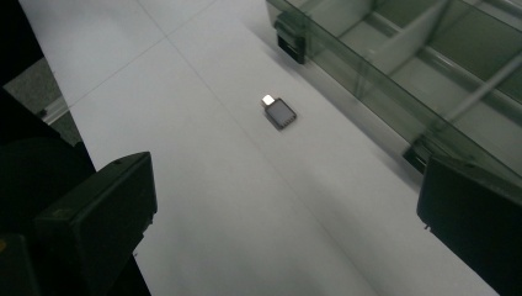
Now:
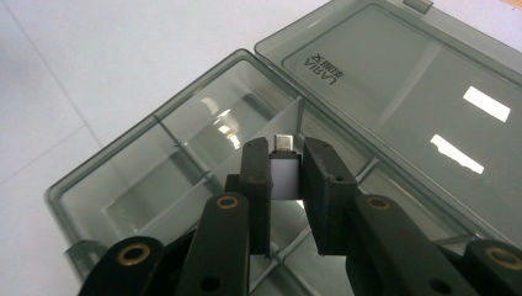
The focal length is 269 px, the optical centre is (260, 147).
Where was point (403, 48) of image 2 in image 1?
out of view
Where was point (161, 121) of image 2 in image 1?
out of view
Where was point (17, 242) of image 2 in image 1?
[211, 50]
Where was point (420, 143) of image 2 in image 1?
out of view
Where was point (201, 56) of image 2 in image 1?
out of view
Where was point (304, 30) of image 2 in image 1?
out of view
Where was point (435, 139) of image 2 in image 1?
out of view
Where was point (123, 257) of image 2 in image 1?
on the gripper
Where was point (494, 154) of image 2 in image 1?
out of view
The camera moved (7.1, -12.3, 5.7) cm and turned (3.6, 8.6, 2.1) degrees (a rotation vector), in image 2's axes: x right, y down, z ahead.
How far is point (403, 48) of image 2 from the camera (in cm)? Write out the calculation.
Match in image 1: out of view, so can't triangulate
Estimated depth ~ 19.8 cm
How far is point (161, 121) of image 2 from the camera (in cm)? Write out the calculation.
Match in image 1: out of view, so can't triangulate
Estimated depth ~ 14.5 cm
